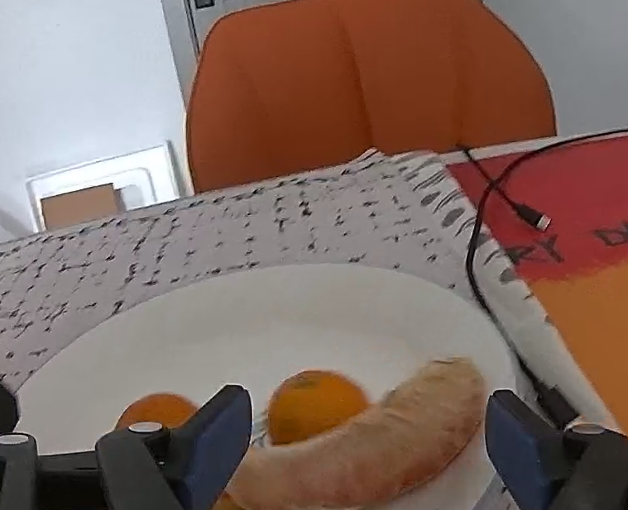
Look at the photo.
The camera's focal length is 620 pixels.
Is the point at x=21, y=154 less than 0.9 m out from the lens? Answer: no
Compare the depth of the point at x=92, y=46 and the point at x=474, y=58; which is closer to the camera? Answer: the point at x=474, y=58
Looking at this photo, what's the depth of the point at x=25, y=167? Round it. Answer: 1.7 m
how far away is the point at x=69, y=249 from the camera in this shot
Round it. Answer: 0.5 m
